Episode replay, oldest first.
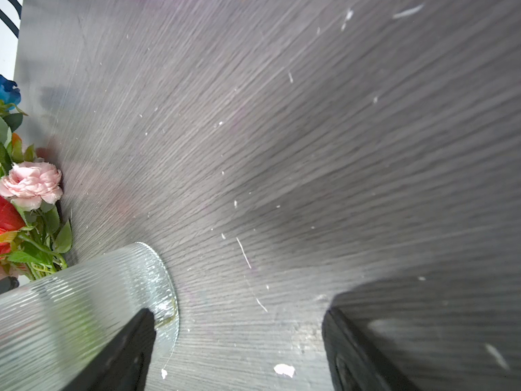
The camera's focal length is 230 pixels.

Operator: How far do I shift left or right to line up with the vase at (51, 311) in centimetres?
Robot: 10.8 cm to the left to line up with the vase at (51, 311).
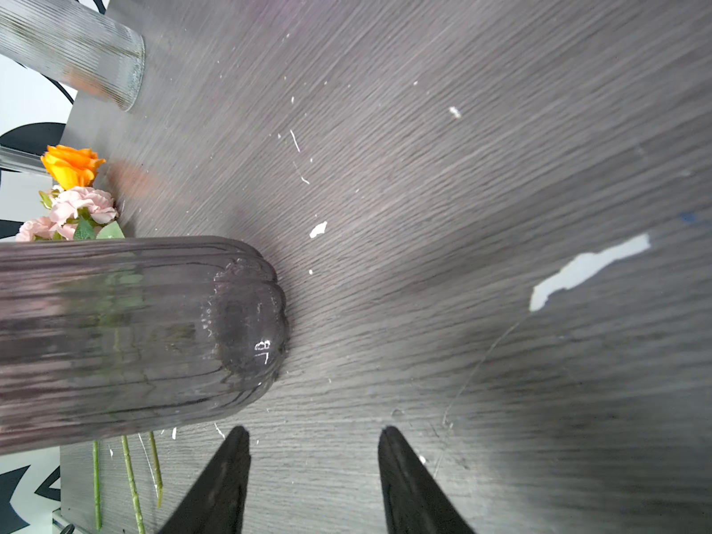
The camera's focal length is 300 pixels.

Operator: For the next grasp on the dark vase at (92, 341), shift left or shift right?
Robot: Left, as far as I can tell.
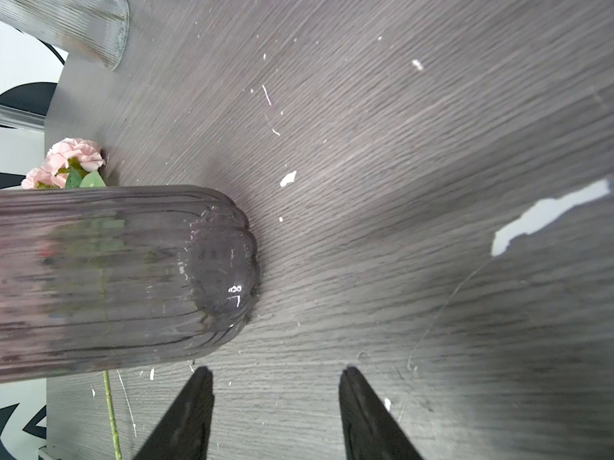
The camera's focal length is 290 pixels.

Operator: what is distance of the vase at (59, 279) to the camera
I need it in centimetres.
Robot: Maybe 13.0 cm.
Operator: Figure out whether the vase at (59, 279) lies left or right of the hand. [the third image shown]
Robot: The vase at (59, 279)? left.
